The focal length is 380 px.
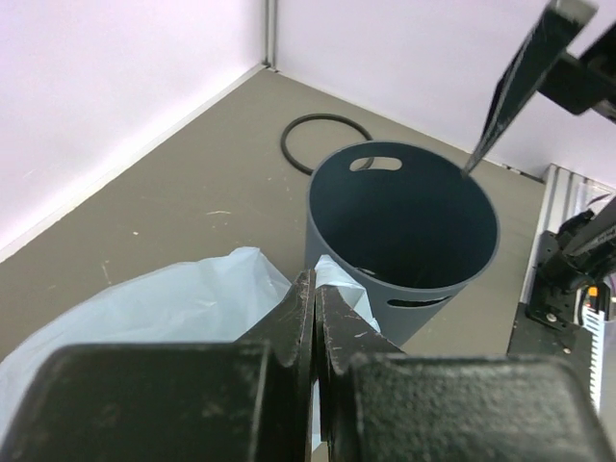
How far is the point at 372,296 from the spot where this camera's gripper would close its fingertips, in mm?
199

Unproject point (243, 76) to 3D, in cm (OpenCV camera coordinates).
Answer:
(-17.0, -37.7, 91.1)

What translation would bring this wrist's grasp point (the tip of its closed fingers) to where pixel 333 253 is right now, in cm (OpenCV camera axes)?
(1.6, -0.1, 16.5)

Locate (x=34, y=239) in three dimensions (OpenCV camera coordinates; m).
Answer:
(-0.435, 0.012, 0.580)

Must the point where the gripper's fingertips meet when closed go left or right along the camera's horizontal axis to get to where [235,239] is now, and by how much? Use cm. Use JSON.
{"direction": "left", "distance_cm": 12.8}

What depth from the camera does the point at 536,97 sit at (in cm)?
73.4

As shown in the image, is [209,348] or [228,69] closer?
[209,348]

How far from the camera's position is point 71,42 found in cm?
53.6

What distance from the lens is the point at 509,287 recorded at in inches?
24.27

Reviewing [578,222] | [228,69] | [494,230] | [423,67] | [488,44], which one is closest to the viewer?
[494,230]

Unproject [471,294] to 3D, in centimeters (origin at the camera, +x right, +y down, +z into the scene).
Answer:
(25.4, 10.0, 60.1)

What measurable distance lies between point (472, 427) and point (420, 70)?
0.89m

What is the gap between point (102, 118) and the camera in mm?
634

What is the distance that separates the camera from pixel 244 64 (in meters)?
0.92

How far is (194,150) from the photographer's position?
73.5cm

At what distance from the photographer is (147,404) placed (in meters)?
0.03

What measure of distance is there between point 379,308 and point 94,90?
0.57m

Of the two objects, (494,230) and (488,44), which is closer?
(494,230)

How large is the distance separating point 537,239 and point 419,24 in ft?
1.57

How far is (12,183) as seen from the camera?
1.796 feet

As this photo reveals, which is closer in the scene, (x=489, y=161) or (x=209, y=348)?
(x=209, y=348)

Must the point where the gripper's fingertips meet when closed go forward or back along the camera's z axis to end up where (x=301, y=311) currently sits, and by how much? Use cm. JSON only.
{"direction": "back", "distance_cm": 4.9}

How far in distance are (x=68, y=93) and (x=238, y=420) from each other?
26.96 inches

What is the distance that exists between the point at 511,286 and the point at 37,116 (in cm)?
77.6

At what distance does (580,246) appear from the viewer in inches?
19.89

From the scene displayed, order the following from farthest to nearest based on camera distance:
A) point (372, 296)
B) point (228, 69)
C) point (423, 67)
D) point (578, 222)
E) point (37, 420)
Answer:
point (228, 69) > point (423, 67) > point (578, 222) > point (372, 296) > point (37, 420)

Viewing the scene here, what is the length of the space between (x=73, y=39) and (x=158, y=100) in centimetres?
19.7
